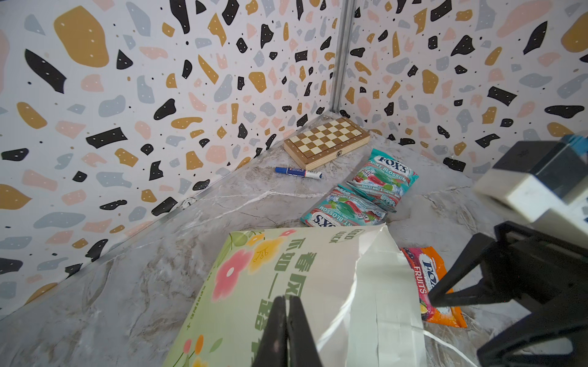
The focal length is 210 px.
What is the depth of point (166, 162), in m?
0.459
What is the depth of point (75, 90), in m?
0.306
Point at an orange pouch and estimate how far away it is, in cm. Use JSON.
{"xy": [425, 261], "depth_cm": 39.6}
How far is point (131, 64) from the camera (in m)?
0.337
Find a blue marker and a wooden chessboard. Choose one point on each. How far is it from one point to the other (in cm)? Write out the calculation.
Blue marker: pixel (288, 171), depth ≈ 56.4 cm
Wooden chessboard: pixel (315, 147), depth ≈ 60.0 cm
Difference across the image ≈ 10.4 cm
Depth difference = 60.0 − 56.4 = 3.6 cm
Distance = √(difference across the image² + depth difference²) = √(10.4² + 3.6²) = 11.0 cm
